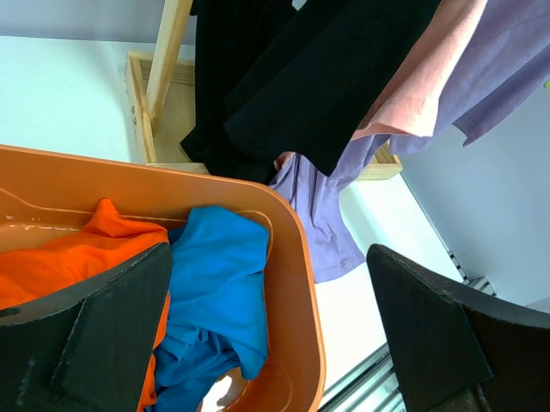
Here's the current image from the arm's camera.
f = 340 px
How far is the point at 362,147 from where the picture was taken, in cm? about 36.5 centimetres
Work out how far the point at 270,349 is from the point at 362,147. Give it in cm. about 27.1 centimetres
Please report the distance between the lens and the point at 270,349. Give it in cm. about 42.2 centimetres
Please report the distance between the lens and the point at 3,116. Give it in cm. about 46.7 centimetres
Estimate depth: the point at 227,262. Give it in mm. about 381 millimetres
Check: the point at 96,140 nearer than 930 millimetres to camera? yes
